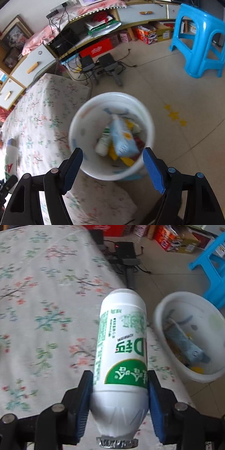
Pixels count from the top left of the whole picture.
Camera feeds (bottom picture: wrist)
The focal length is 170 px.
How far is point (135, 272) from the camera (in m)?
0.803
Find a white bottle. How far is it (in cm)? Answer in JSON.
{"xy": [121, 358], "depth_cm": 10.0}
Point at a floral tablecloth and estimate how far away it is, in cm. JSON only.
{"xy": [37, 292], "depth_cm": 22.4}
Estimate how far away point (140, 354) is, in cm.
10.5
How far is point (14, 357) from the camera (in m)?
0.174
